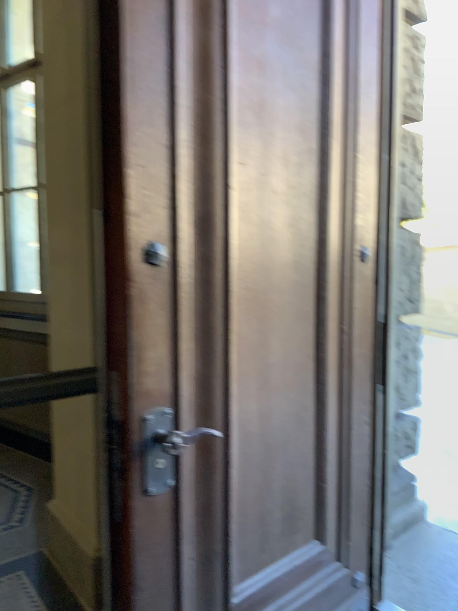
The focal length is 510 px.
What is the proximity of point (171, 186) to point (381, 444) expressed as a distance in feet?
4.68

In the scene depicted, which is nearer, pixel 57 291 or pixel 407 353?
pixel 57 291

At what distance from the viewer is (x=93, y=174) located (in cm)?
207

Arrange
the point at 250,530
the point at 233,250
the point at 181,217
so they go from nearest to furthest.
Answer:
the point at 181,217, the point at 233,250, the point at 250,530

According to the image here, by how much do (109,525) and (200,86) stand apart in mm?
1161

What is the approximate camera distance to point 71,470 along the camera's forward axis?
2.43 m

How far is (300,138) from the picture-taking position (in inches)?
64.6

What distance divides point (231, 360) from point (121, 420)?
1.14ft

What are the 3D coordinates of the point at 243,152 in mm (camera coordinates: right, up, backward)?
(38, 428, -1459)

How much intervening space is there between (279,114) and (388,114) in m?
0.68

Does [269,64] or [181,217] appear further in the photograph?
[269,64]

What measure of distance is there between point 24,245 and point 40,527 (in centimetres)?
237

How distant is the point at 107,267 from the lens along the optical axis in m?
1.30

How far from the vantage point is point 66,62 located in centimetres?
221

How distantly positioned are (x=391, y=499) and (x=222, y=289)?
1.87 m

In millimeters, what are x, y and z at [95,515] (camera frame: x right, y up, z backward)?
(-586, -922, -2238)

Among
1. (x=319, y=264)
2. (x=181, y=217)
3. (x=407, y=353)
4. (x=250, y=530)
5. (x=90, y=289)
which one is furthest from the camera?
(x=407, y=353)

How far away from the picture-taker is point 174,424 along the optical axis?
4.41ft

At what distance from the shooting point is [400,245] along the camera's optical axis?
2553mm

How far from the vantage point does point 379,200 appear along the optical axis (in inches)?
77.9

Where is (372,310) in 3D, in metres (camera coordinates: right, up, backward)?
(0.55, -0.03, -1.99)

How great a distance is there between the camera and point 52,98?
2.35 m
